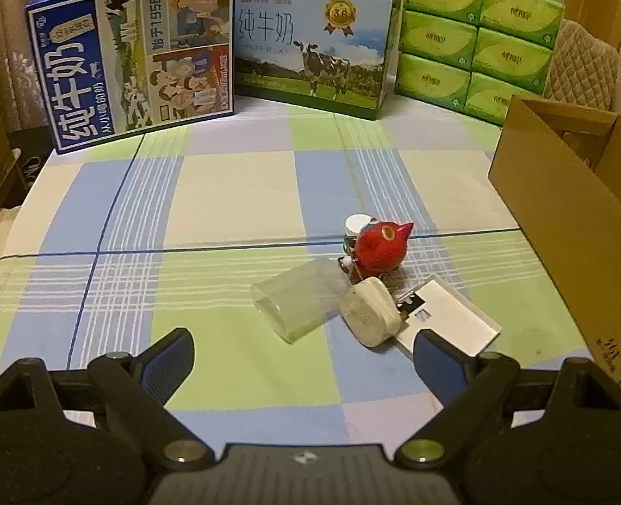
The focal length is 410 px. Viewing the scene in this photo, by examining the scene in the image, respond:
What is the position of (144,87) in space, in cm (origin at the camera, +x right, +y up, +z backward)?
(-22.8, 22.6, -49.3)

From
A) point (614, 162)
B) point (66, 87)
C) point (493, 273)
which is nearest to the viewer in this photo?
point (493, 273)

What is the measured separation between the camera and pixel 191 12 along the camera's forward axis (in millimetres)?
449

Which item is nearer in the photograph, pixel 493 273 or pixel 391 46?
pixel 493 273

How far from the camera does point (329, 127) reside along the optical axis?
1.912 ft

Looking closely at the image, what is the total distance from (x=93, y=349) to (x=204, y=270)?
12.9 cm

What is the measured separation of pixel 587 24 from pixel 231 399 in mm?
1065

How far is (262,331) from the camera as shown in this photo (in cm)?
33.2

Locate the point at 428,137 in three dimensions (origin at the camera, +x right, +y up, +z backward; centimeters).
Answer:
(18.0, 17.3, -58.3)

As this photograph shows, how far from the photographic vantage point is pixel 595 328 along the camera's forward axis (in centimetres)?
31.5

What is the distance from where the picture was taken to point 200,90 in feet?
1.765

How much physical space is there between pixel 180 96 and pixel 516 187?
1.536 ft

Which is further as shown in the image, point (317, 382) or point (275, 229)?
point (275, 229)

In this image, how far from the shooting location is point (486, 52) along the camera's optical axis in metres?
0.562

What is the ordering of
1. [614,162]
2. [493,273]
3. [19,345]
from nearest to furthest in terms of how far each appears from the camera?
[19,345] < [493,273] < [614,162]

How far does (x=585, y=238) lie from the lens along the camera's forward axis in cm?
32.7

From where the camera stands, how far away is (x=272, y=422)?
275 millimetres

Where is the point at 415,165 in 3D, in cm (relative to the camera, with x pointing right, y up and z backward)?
(14.2, 11.7, -52.8)

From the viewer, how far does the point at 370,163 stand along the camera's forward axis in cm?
52.1

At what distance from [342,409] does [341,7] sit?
0.506 metres

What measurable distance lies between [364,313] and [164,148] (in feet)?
1.211

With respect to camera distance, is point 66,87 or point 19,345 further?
point 66,87

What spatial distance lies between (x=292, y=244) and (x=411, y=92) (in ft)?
1.423
